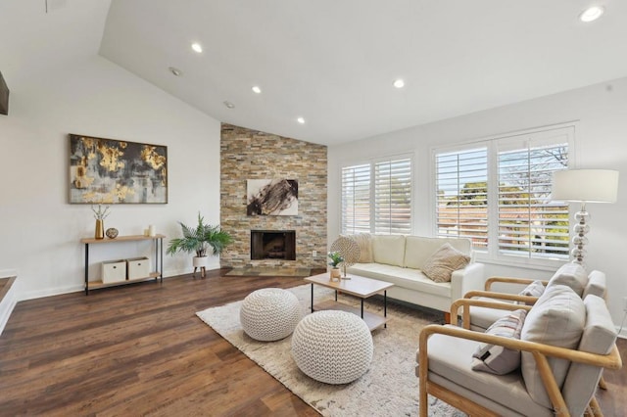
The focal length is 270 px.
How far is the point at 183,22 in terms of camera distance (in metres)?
3.22

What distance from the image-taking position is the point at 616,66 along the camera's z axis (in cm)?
258

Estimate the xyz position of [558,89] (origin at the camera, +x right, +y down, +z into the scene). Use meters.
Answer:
(2.74, -1.33, 3.03)

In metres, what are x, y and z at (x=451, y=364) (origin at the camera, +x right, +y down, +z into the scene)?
(0.75, 0.85, 1.47)

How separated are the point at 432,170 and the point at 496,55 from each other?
1.76 meters

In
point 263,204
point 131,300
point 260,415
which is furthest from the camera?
point 263,204

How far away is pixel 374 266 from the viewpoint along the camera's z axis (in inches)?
155

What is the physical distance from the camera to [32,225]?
390 centimetres

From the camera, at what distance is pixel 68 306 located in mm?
3541

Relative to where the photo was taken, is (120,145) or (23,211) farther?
(120,145)

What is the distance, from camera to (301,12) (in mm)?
2688

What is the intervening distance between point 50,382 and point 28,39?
3.55 meters

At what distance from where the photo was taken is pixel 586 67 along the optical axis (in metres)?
2.65

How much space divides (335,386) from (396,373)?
20.3 inches

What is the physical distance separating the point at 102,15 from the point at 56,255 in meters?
3.41

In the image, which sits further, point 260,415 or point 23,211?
point 23,211

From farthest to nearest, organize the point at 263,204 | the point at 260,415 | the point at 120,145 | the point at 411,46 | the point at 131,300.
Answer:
1. the point at 263,204
2. the point at 120,145
3. the point at 131,300
4. the point at 411,46
5. the point at 260,415

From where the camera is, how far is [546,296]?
156 cm

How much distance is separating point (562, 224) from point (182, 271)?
5.86 metres

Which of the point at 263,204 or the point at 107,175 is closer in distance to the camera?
the point at 107,175

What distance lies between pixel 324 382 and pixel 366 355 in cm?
36

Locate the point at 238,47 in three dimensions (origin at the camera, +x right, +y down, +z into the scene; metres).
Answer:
(-0.93, -2.00, 3.38)

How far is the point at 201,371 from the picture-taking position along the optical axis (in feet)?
7.13
